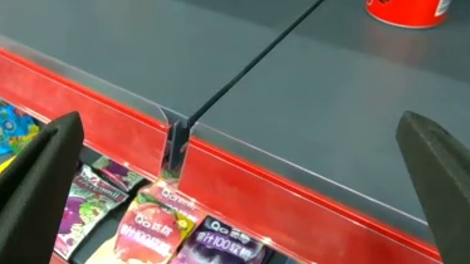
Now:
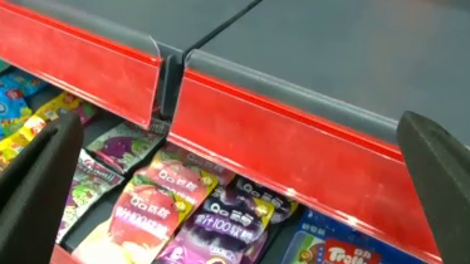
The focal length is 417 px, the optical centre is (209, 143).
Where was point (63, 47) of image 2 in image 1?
[80, 106]
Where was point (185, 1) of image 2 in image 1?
[189, 64]
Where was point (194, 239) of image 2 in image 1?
[195, 256]
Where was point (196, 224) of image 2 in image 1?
[197, 241]
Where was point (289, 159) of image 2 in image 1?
[279, 220]
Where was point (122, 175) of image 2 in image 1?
[126, 192]
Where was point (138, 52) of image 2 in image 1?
[148, 118]
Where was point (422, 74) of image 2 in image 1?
[396, 144]
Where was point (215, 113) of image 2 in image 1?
[216, 177]
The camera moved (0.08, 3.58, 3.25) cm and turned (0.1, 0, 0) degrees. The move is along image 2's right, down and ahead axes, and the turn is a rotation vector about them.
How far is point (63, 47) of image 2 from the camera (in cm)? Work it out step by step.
Match in image 1: (80, 106)
Lens distortion: small
Corrected for the turn = (80, 106) rotated by (-0.1, 0, 0) degrees = (80, 107)
Parallax in y = 107 − 47 = 60 px
Pixels from centre = 107 − 143 = -36 px
Depth = (focal length × move down − pixels from centre × move ahead) ÷ parallax = (417 × 3.58 − (-36) × 3.25) ÷ 60 = (1492.86 − (-117)) ÷ 60 = 1609.86 ÷ 60 = 26.8 cm
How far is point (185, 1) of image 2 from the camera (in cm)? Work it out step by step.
Match in image 1: (189, 64)
Lens distortion: small
Corrected for the turn = (189, 64) rotated by (-0.1, 0, 0) degrees = (189, 65)
Parallax in y = 65 − 1 = 64 px
Pixels from centre = 65 − 143 = -78 px
Depth = (focal length × move down − pixels from centre × move ahead) ÷ parallax = (417 × 3.58 − (-78) × 3.25) ÷ 64 = (1492.86 − (-253.5)) ÷ 64 = 1746.36 ÷ 64 = 27.3 cm
